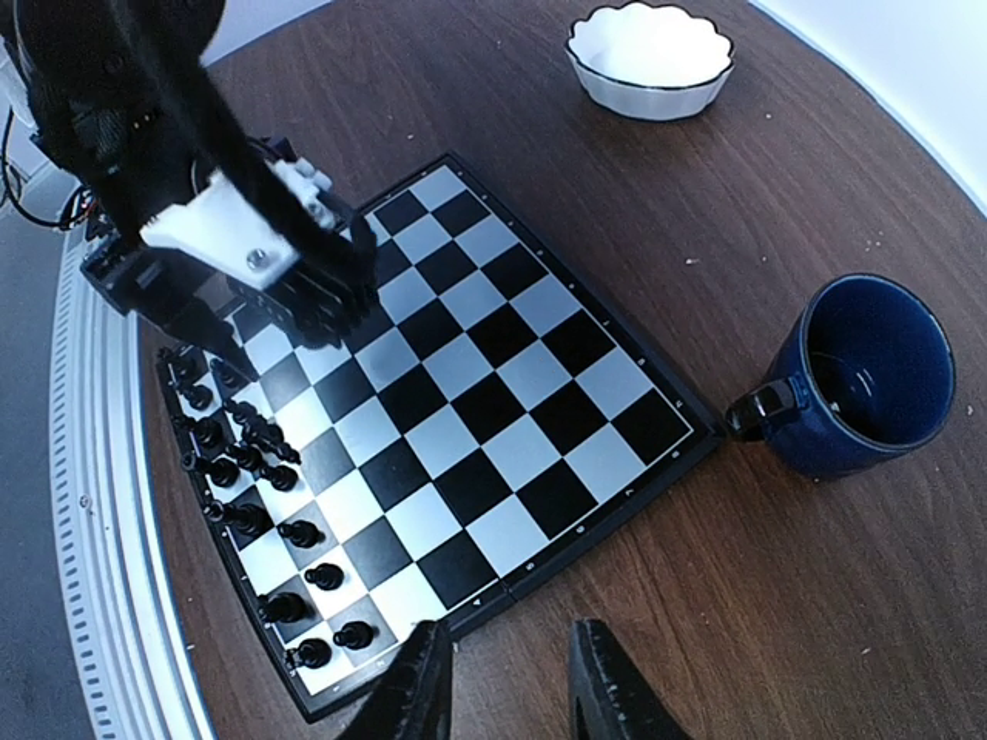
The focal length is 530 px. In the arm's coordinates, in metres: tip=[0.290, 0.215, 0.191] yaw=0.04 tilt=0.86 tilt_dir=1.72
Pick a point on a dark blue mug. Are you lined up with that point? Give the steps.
Dark blue mug: at (855, 393)
Where the gripper would land, going straight down: (555, 614)
Offset right in the image ≈ 0.186 m
Offset up in the image ≈ 0.105 m
Image right, in the arm's axes = (cos(yaw), sin(yaw)) = (cos(0.04), sin(0.04)) = (0.999, 0.040)
Image up, in the arm's axes = (-sin(yaw), cos(yaw)) = (-0.040, 0.999)
Move = offset right × image right + offset up × image up = 0.186 × (0.999, 0.040) + 0.105 × (-0.040, 0.999) = (0.182, 0.112) m
Goal = tip + move = (0.290, 0.215) + (0.182, 0.112) = (0.472, 0.327) m
Length of the move = √(0.182² + 0.112²) = 0.214 m
Lined up (within 0.02 m)? 0.214 ≥ 0.02, so no
